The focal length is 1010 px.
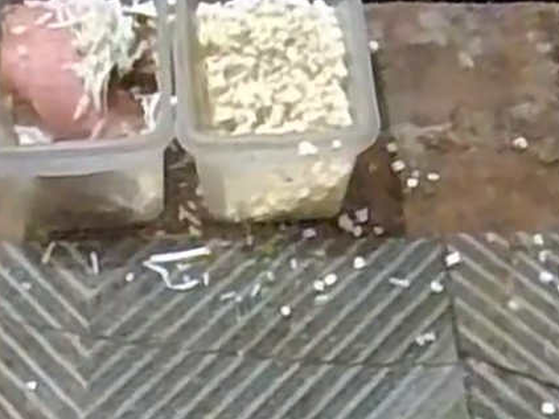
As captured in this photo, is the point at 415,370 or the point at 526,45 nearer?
the point at 415,370

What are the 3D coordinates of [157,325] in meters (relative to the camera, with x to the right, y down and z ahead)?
(-0.066, 0.063, 0.551)

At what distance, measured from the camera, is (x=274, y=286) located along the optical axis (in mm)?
562

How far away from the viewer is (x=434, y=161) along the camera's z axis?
2.034 ft

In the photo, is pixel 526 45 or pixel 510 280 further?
pixel 526 45

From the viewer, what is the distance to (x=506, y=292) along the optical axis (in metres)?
0.563

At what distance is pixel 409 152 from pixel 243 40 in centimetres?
12.4

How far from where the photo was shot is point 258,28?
1.921ft

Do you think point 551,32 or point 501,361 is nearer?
point 501,361

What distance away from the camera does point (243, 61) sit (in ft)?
1.932

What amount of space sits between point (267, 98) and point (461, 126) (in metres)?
0.131

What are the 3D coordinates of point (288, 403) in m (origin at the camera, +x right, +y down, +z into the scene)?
(0.005, 0.101, 0.527)

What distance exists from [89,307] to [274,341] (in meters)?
0.104

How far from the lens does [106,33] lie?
0.542 meters

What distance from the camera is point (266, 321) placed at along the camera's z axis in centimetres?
55.0

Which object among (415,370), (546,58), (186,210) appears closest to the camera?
(415,370)

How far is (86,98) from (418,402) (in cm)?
23.7

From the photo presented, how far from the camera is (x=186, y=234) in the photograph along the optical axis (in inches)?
23.42

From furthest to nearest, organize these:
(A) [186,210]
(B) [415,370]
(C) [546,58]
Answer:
(C) [546,58] → (A) [186,210] → (B) [415,370]

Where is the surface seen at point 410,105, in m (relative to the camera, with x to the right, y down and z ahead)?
(0.084, -0.067, 0.648)

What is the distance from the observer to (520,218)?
1.982 ft

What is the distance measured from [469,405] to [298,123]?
18.2 cm
